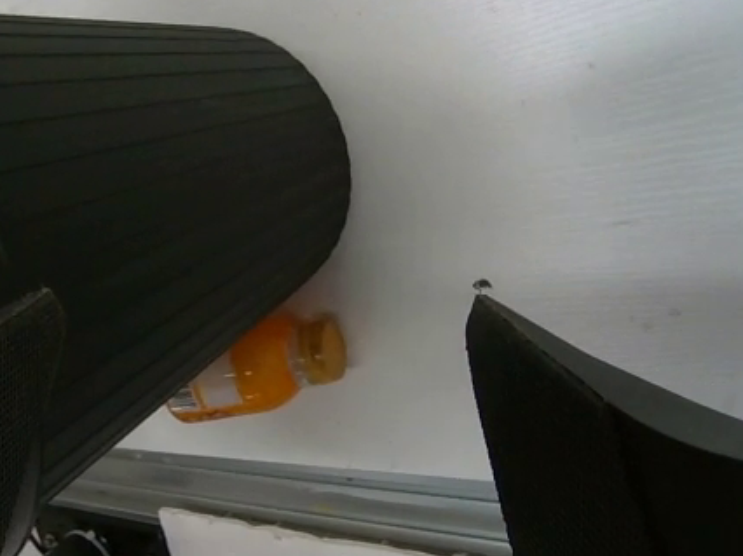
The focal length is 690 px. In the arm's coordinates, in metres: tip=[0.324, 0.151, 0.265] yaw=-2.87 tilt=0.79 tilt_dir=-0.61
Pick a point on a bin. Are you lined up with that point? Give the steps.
Bin: pixel (102, 201)
Where the gripper would land if lowered straight down: (542, 137)
Error right in the picture ≈ -0.098 m
Error up in the picture ≈ -0.002 m
Picture right, in the arm's axes = (cos(yaw), sin(yaw)) = (cos(-2.87), sin(-2.87)) = (-0.963, -0.268)
Picture up, in the arm's axes = (-sin(yaw), cos(yaw)) = (0.268, -0.963)
Move = error right × picture right + error up × picture up = -0.098 × (-0.963, -0.268) + (-0.002) × (0.268, -0.963) = (0.094, 0.028) m
Target = tip + move = (0.324, 0.151) + (0.094, 0.028) = (0.418, 0.179) m
Length of the move = √(0.094² + 0.028²) = 0.098 m
Lined up (within 0.02 m)? 0.098 ≥ 0.02, so no
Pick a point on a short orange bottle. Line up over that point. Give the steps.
Short orange bottle: pixel (260, 368)
Where the gripper would land if lowered straight down: (542, 137)
Error right in the picture ≈ -0.143 m
Error up in the picture ≈ -0.154 m
Picture right, in the arm's axes = (cos(yaw), sin(yaw)) = (cos(-2.87), sin(-2.87)) = (-0.963, -0.268)
Picture up, in the arm's axes = (-sin(yaw), cos(yaw)) = (0.268, -0.963)
Move = error right × picture right + error up × picture up = -0.143 × (-0.963, -0.268) + (-0.154) × (0.268, -0.963) = (0.096, 0.187) m
Target = tip + move = (0.324, 0.151) + (0.096, 0.187) = (0.420, 0.338) m
Length of the move = √(0.096² + 0.187²) = 0.210 m
Lined up before moving (within 0.02 m)? 0.210 ≥ 0.02, so no
